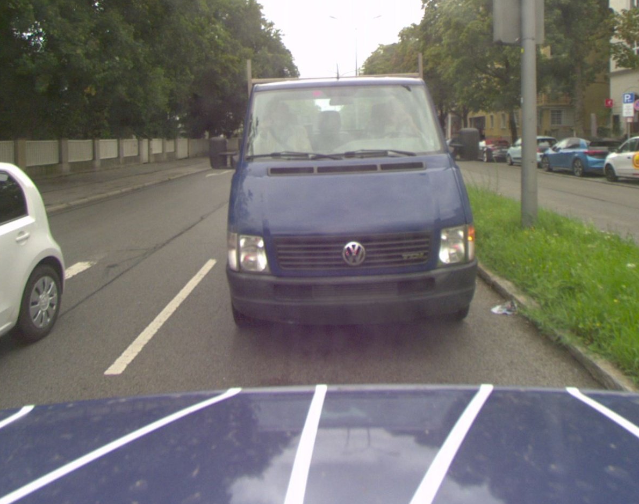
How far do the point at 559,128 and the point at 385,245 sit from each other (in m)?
43.3

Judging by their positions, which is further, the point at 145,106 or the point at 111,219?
the point at 145,106

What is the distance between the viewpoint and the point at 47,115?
17887 mm

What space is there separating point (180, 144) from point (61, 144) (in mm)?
16410

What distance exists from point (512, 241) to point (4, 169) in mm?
16411

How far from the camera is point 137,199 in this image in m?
14.5

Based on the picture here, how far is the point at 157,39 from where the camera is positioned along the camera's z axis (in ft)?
54.3

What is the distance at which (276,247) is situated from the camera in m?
3.33

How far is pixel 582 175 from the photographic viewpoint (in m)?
18.3

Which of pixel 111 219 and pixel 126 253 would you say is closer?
pixel 126 253

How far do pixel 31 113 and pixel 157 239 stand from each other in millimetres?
12485

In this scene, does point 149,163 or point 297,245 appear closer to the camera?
point 297,245

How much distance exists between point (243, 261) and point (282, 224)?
14.1 inches

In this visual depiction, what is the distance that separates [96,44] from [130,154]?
1310cm

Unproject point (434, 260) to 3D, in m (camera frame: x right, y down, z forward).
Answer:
(0.76, 0.03, 3.33)

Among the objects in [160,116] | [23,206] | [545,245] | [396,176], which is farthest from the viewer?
[160,116]

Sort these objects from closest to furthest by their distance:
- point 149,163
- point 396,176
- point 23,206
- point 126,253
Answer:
point 396,176
point 23,206
point 126,253
point 149,163

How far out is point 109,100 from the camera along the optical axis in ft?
73.7

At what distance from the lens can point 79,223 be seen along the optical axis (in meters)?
10.5

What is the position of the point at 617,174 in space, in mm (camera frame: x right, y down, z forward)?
(9889, -2590, 16042)

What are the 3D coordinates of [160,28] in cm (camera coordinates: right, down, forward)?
(-605, -834, 1709)

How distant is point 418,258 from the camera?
3.38 m

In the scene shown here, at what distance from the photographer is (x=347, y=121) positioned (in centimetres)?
407
